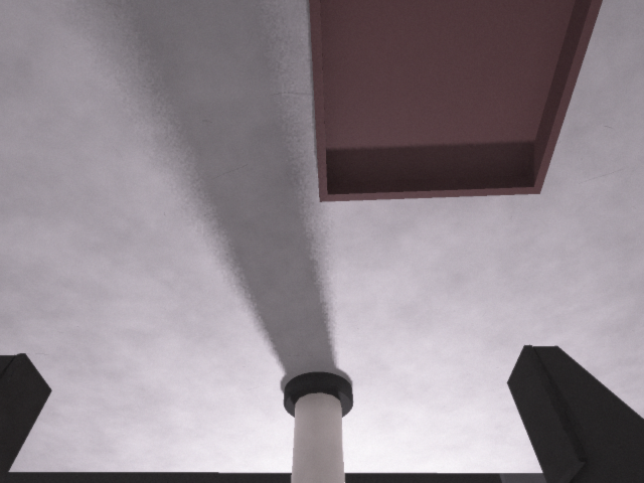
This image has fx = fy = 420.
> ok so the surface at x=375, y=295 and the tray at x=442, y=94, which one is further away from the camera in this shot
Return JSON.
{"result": "surface at x=375, y=295"}
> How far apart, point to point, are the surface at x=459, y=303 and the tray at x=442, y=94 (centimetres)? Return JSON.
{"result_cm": 23.3}
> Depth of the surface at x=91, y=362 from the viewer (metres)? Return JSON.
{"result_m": 0.516}
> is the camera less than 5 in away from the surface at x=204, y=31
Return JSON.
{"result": false}
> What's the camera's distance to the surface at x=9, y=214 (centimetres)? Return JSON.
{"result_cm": 38.2}
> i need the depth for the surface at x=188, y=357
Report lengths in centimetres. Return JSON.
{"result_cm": 51.1}
